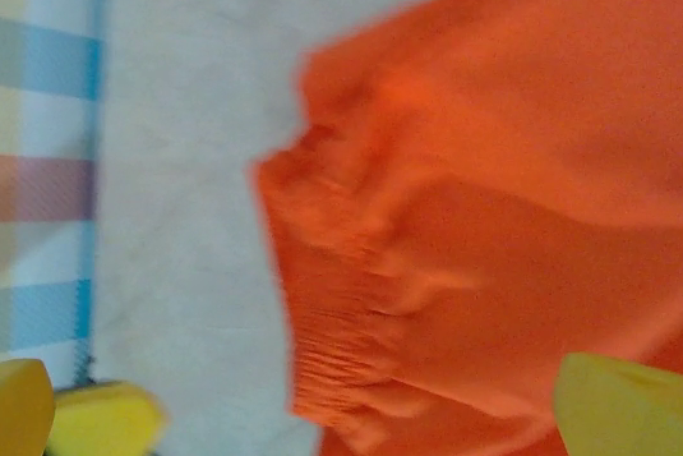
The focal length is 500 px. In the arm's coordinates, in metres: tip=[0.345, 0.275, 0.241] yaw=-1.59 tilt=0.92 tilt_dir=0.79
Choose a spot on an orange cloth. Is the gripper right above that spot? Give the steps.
Orange cloth: pixel (487, 202)
Spot straight below the gripper: (570, 309)
Offset right in the picture ≈ -0.037 m
Offset up in the picture ≈ 0.049 m
Picture right, in the arm's axes = (cos(yaw), sin(yaw)) = (cos(-1.59), sin(-1.59)) = (-0.019, -1.000)
Picture up, in the arm's axes = (-sin(yaw), cos(yaw)) = (1.000, -0.019)
Move = offset right × picture right + offset up × picture up = -0.037 × (-0.019, -1.000) + 0.049 × (1.000, -0.019) = (0.050, 0.036) m
Target = tip + move = (0.345, 0.275) + (0.050, 0.036) = (0.395, 0.311) m
Distance to move = √(0.050² + 0.036²) = 0.062 m
Lined up (within 0.02 m)? 0.062 ≥ 0.02, so no
